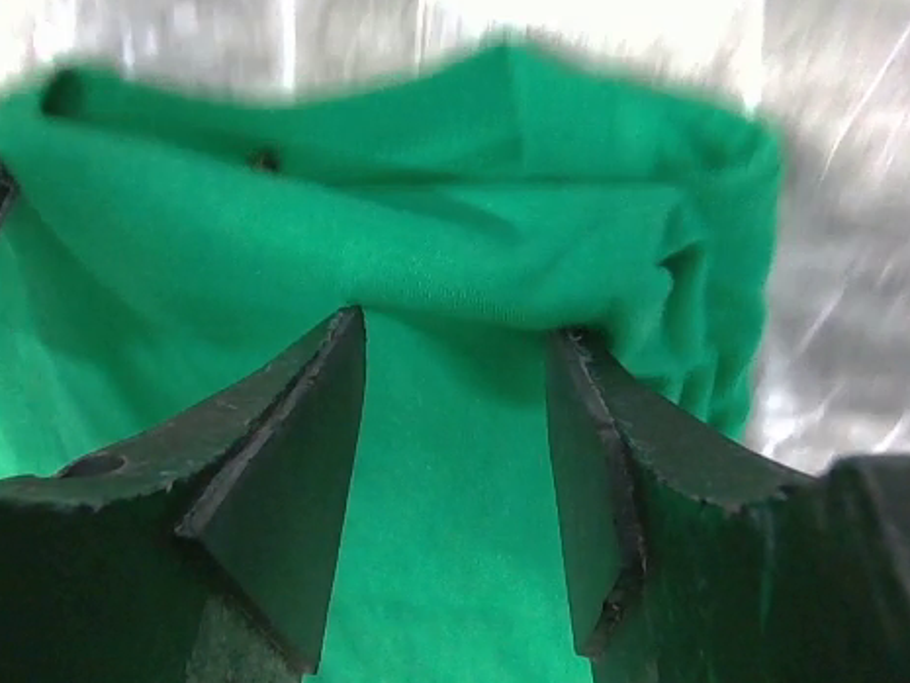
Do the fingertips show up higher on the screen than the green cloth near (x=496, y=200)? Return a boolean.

False

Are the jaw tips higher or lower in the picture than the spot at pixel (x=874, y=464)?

Higher

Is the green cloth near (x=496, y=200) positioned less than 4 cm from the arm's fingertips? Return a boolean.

True

